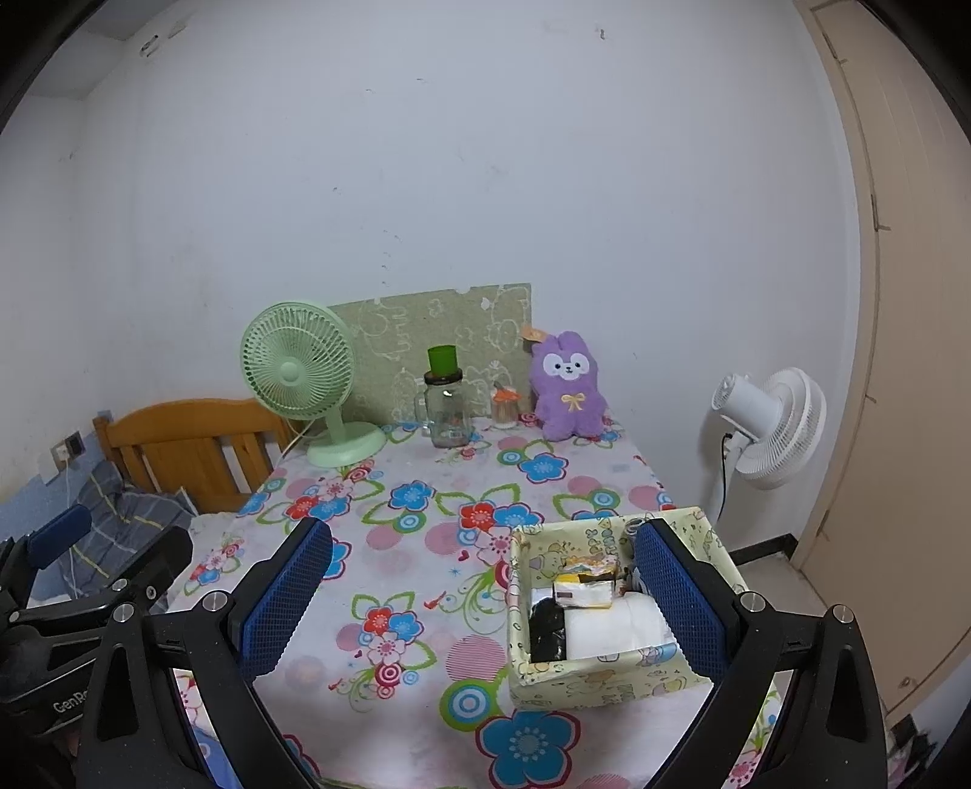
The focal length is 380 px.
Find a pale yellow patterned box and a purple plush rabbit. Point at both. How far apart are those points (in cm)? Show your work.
Pale yellow patterned box: at (583, 683), depth ≈ 20.9 cm
Purple plush rabbit: at (568, 386), depth ≈ 68.7 cm
Gap in the image plane ≈ 26.1 cm
Depth gap = 68.7 - 20.9 = 47.8 cm
Distance = √(gap in the image plane² + depth gap²) = √(26.1² + 47.8²) = 54.5 cm
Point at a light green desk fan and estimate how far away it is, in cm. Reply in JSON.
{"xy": [304, 383], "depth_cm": 57.0}
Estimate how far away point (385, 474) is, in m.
0.643
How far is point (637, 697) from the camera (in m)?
0.231
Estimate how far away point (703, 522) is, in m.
0.311
